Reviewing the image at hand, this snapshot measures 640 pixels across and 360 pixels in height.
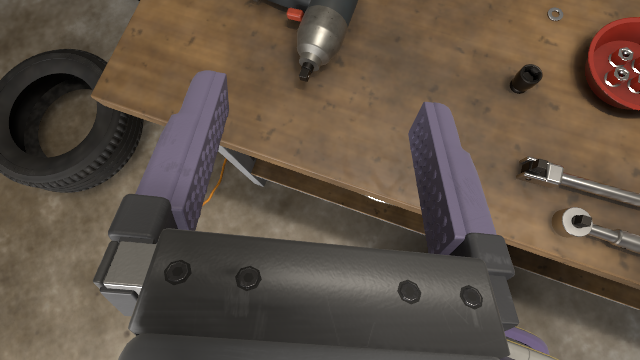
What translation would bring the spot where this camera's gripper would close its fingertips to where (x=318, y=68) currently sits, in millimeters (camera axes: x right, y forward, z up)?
(-4, 392, 139)

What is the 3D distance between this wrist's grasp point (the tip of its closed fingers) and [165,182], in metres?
0.064

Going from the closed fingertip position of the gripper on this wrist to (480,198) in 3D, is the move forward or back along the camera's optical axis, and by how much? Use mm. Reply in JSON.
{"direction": "back", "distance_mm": 28}

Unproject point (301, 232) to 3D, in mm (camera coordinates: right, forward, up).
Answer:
(-74, 1397, -211)

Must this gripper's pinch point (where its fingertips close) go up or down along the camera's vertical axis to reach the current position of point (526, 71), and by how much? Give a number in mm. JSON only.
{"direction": "up", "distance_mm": 133}

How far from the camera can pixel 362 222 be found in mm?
1396

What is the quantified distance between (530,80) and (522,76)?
0.088ft

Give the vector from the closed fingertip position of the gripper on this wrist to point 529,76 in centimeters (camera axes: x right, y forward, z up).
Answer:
(31.0, 38.9, 12.6)

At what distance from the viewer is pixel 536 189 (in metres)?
0.502

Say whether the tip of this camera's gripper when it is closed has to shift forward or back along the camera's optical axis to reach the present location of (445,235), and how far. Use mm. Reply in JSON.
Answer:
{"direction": "back", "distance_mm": 31}

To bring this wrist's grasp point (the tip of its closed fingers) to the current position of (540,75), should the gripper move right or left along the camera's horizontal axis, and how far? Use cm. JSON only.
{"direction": "right", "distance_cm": 31.5}

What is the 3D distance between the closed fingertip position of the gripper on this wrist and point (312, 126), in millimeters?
413

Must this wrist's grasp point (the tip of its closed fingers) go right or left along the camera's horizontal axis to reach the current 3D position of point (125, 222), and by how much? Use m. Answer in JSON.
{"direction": "left", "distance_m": 0.044}

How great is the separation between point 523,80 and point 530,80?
1.01 inches

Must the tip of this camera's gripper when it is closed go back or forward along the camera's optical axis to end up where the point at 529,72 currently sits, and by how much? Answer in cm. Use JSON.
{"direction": "forward", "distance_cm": 38.8}

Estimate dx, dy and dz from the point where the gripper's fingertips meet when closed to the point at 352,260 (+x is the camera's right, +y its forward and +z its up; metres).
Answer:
(0.005, -0.056, -0.044)

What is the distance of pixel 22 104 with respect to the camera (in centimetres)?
152.6

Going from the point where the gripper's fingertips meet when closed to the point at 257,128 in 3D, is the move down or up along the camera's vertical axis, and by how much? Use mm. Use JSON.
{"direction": "up", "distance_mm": 52}

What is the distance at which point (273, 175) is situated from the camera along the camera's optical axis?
1198mm

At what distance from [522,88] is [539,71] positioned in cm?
3.0
